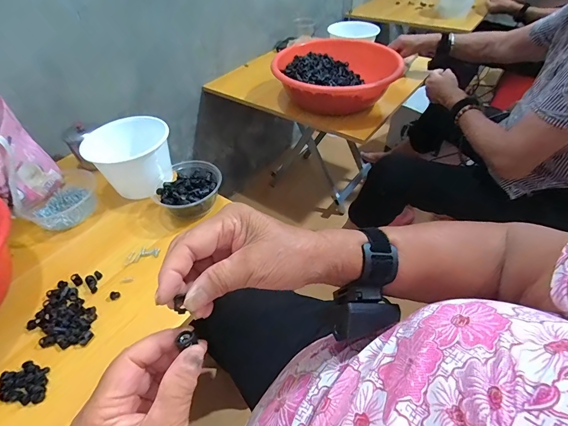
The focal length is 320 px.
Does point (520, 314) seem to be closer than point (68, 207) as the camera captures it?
Yes

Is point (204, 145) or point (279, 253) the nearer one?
point (279, 253)

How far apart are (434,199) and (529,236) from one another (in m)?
0.563

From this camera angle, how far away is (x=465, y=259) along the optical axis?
29.8 cm

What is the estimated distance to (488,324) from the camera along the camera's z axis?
212 millimetres

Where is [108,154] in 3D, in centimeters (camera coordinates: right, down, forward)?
(-34.2, -11.4, 61.9)

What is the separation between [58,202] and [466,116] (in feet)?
2.993

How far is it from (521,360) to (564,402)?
2.9 cm

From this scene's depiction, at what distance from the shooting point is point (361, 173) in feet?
4.535

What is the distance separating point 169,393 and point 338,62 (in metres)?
1.013

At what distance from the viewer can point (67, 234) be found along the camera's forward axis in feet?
1.971

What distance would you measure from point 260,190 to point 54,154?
2.427 ft

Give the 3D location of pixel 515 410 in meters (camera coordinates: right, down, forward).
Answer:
(0.116, 0.099, 0.160)

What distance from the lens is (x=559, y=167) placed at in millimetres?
670

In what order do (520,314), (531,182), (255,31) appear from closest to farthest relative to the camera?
(520,314), (531,182), (255,31)

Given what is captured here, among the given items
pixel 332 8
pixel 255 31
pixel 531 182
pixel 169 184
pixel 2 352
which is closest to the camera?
pixel 2 352

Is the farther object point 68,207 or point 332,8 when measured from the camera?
point 332,8

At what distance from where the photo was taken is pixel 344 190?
1.444 m

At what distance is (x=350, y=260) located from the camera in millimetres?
264

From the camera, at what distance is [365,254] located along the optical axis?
0.895 feet

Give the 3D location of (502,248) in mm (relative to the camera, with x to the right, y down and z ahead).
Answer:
(203, 33, 295)

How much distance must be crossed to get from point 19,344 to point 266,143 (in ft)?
3.321

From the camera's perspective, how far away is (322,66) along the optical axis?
0.929 metres
